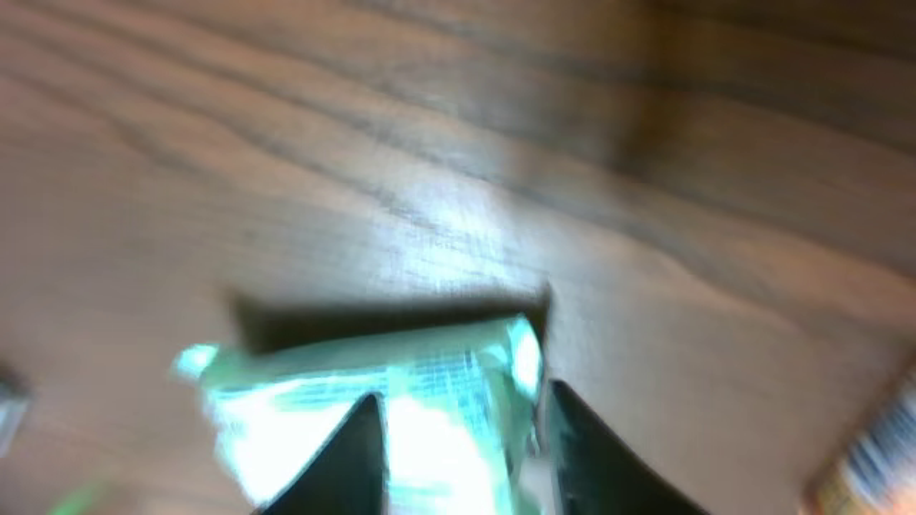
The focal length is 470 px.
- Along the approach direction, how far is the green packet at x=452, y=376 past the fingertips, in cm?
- I'd say 3.8 cm.
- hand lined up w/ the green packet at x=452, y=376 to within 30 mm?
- yep
